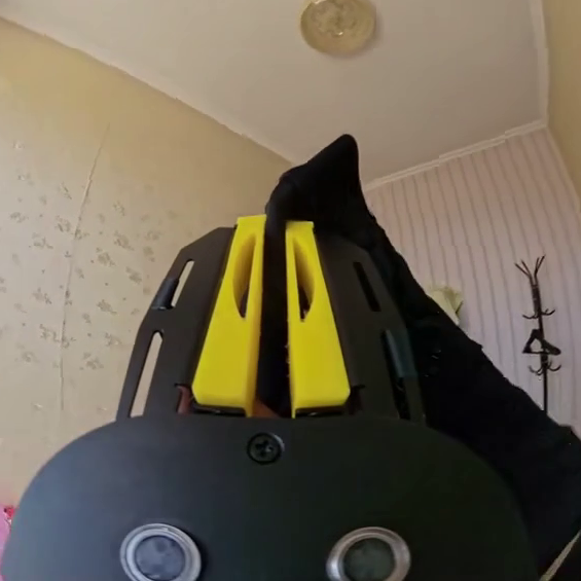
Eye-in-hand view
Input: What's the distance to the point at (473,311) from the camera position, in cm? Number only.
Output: 204
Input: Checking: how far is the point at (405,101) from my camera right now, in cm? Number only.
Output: 183
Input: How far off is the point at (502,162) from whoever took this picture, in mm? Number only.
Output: 1998
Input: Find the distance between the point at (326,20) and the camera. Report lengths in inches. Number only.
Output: 48
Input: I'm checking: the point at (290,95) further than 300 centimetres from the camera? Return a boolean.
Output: false
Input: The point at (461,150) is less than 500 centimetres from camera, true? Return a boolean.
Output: true
